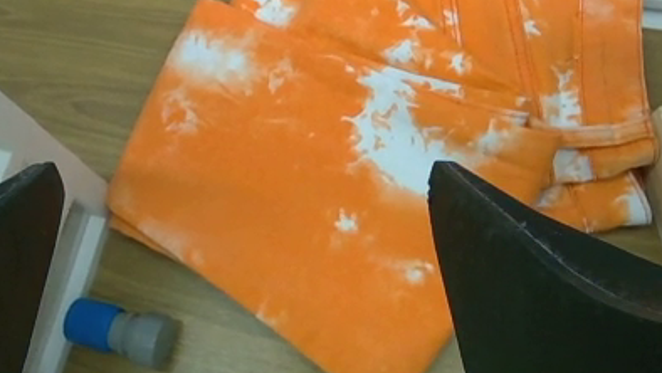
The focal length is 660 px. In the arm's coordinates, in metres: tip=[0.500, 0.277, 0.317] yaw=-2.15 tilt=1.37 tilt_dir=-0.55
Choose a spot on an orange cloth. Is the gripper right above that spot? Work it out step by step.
Orange cloth: pixel (355, 64)
Spot straight below the gripper: (324, 342)
Gap right in the picture ≈ 0.030 m
Gap up in the picture ≈ 0.170 m
Picture right, in the arm's axes = (cos(yaw), sin(yaw)) = (cos(-2.15), sin(-2.15)) = (-0.547, -0.837)
Picture up, in the arm's axes = (-sin(yaw), cos(yaw)) = (0.837, -0.547)
Move = gap right · picture right + gap up · picture up = 0.030 · (-0.547, -0.837) + 0.170 · (0.837, -0.547) = (0.126, -0.118) m
Goal = tip + move = (0.500, 0.277) + (0.126, -0.118) = (0.626, 0.159) m
Length of the move = √(0.126² + (-0.118)²) = 0.173 m
Lined up (within 0.02 m)? 0.173 ≥ 0.02, so no
